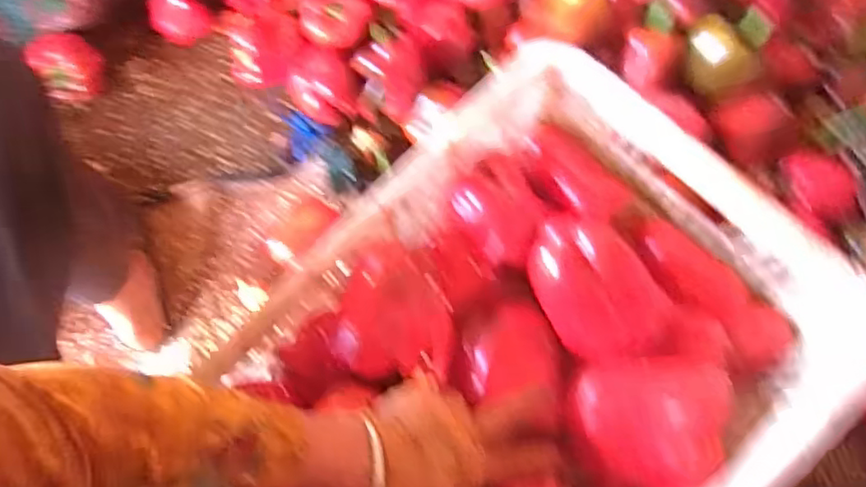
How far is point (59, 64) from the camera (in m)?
0.873
